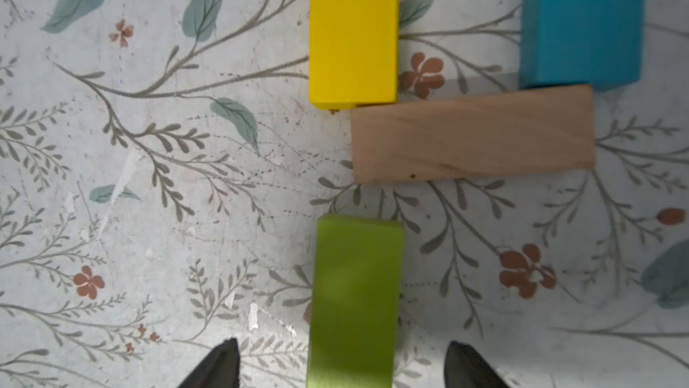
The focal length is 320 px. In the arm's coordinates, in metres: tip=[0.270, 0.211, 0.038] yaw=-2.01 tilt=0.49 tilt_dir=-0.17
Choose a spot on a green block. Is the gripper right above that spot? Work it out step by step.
Green block: pixel (354, 314)
Spot straight below the gripper: (354, 338)
Offset right in the picture ≈ 0.000 m
Offset up in the picture ≈ 0.008 m
Picture right, in the arm's axes = (cos(yaw), sin(yaw)) = (cos(-2.01), sin(-2.01)) = (-0.425, -0.905)
Picture up, in the arm's axes = (-sin(yaw), cos(yaw)) = (0.905, -0.425)
Move = offset right * picture right + offset up * picture up = 0.000 * (-0.425, -0.905) + 0.008 * (0.905, -0.425) = (0.007, -0.003) m
New position = tip + move = (0.270, 0.211) + (0.007, -0.003) = (0.277, 0.208) m
Length of the move = sqrt(0.007^2 + (-0.003)^2) = 0.008 m
Lined up (within 0.02 m)? 0.008 < 0.02, so yes
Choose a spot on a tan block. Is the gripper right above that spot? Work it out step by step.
Tan block: pixel (473, 134)
Spot straight below the gripper: (354, 338)
Offset right in the picture ≈ 0.037 m
Offset up in the picture ≈ 0.064 m
Picture right, in the arm's axes = (cos(yaw), sin(yaw)) = (cos(-2.01), sin(-2.01)) = (-0.425, -0.905)
Picture up, in the arm's axes = (-sin(yaw), cos(yaw)) = (0.905, -0.425)
Move = offset right * picture right + offset up * picture up = 0.037 * (-0.425, -0.905) + 0.064 * (0.905, -0.425) = (0.042, -0.061) m
New position = tip + move = (0.270, 0.211) + (0.042, -0.061) = (0.312, 0.150) m
Length of the move = sqrt(0.042^2 + (-0.061)^2) = 0.074 m
Lined up (within 0.02 m)? 0.074 >= 0.02, so no
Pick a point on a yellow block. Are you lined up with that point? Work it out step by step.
Yellow block: pixel (354, 5)
Spot straight below the gripper: (354, 338)
Offset right in the picture ≈ -0.001 m
Offset up in the picture ≈ 0.104 m
Picture right, in the arm's axes = (cos(yaw), sin(yaw)) = (cos(-2.01), sin(-2.01)) = (-0.425, -0.905)
Picture up, in the arm's axes = (-sin(yaw), cos(yaw)) = (0.905, -0.425)
Move = offset right * picture right + offset up * picture up = -0.001 * (-0.425, -0.905) + 0.104 * (0.905, -0.425) = (0.095, -0.043) m
New position = tip + move = (0.270, 0.211) + (0.095, -0.043) = (0.365, 0.168) m
Length of the move = sqrt(0.095^2 + (-0.043)^2) = 0.104 m
Lined up (within 0.02 m)? 0.104 >= 0.02, so no
